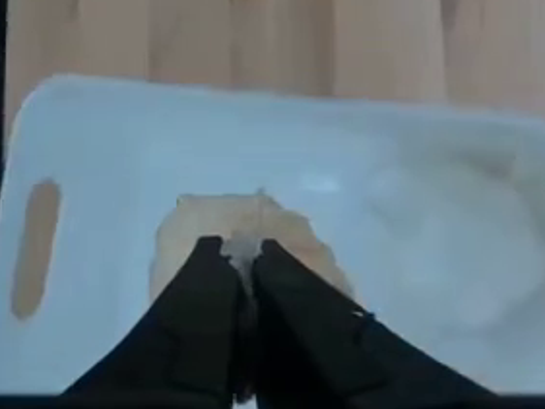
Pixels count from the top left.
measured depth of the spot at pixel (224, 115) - 28 centimetres
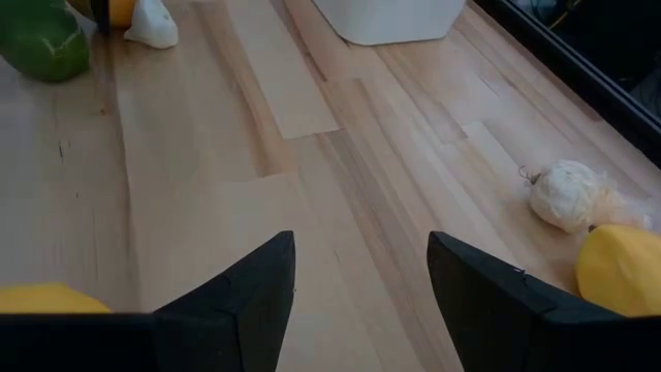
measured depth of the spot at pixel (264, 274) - 7 centimetres
